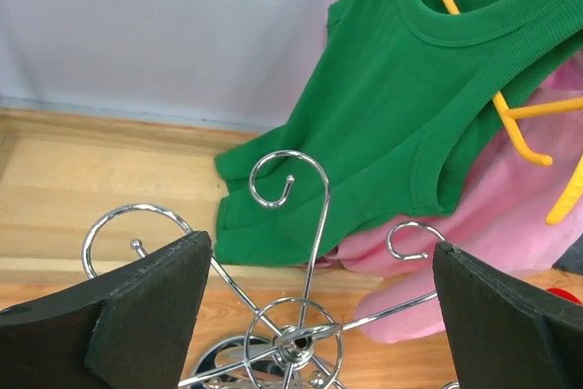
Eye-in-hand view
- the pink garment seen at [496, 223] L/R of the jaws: Right.
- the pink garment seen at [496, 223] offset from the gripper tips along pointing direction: 3 inches.
